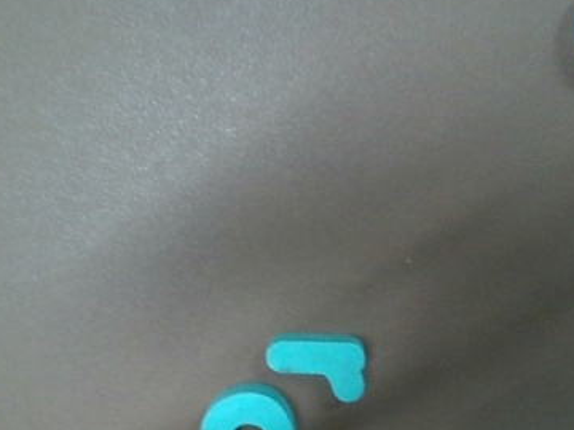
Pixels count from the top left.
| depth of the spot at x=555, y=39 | 15.7 cm |
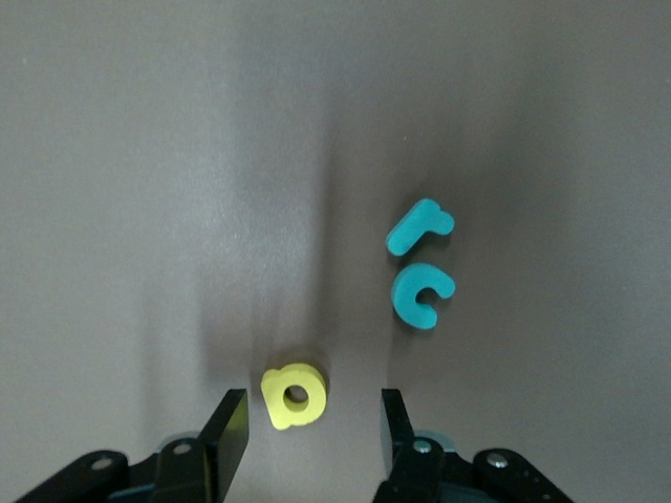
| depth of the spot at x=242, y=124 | 15.6 cm |
